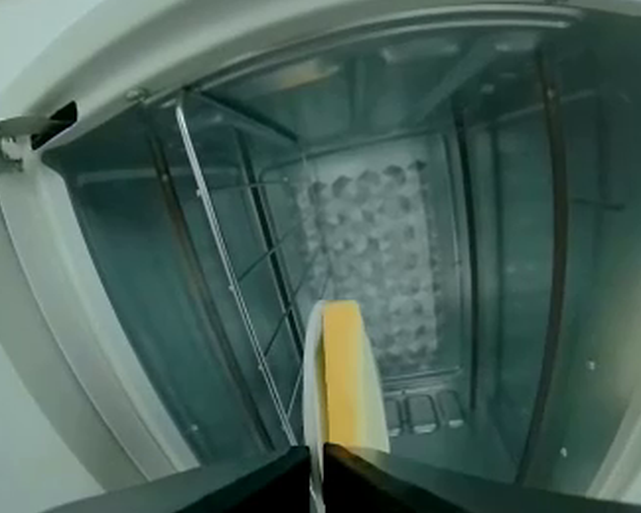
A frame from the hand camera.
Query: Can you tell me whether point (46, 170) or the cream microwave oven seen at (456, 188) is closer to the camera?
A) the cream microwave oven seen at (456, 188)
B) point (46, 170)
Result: B) point (46, 170)
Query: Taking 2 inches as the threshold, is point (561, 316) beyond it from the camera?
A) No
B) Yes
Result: B) Yes
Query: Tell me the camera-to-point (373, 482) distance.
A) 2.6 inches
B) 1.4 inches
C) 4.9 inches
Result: A) 2.6 inches
